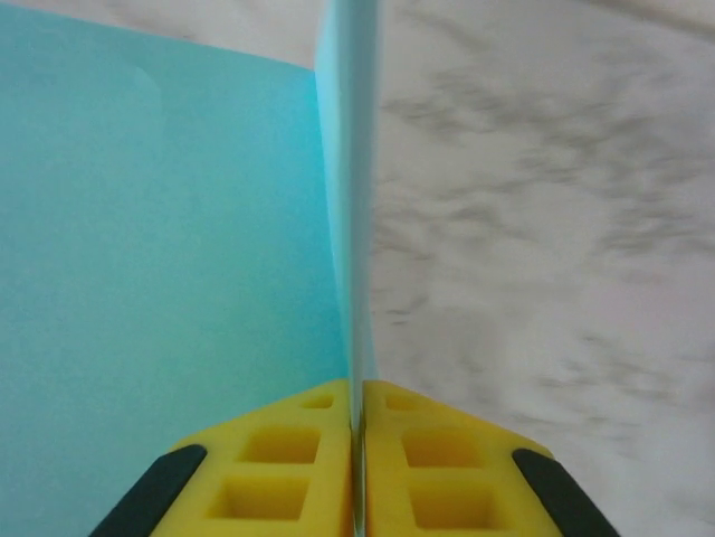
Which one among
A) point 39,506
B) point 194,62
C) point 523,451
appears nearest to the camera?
point 523,451

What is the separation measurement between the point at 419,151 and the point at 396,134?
0.020 metres

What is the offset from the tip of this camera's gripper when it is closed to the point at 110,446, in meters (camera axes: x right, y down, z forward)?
(-0.117, 0.055, 0.109)

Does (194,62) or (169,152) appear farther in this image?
(194,62)

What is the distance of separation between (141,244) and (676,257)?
1.355 feet

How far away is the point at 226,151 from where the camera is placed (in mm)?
263

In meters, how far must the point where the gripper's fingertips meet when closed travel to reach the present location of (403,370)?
0.171

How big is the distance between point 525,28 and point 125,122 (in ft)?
1.129

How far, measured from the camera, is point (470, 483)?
57 mm

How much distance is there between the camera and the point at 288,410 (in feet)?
0.246

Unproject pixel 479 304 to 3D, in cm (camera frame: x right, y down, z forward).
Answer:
(8.2, 2.5, 29.1)

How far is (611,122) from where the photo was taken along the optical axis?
0.393m

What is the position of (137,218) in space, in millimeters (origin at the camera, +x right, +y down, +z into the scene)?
(-119, -26, 237)

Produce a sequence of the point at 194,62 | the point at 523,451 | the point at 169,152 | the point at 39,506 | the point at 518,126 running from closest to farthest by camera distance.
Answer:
the point at 523,451 < the point at 39,506 < the point at 169,152 < the point at 194,62 < the point at 518,126

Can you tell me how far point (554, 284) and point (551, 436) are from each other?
105mm

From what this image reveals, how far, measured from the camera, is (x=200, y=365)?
227 millimetres

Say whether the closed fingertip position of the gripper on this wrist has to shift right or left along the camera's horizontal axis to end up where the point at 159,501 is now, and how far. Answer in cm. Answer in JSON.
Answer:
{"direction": "left", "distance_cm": 2.5}

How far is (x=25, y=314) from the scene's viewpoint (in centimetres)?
20.8

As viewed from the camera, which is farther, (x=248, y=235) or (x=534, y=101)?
(x=534, y=101)

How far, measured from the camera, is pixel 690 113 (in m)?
0.440

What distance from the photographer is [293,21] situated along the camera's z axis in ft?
1.007

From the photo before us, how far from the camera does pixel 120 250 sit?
23.0cm

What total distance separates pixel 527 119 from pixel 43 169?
0.340 meters

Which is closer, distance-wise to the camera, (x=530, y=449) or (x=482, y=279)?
(x=530, y=449)

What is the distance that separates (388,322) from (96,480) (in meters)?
0.167

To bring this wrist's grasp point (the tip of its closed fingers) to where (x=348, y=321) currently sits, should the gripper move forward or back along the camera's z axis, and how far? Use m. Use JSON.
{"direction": "forward", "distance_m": 0.164}

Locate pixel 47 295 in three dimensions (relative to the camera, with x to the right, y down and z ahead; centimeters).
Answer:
(-15.2, 1.4, 21.4)
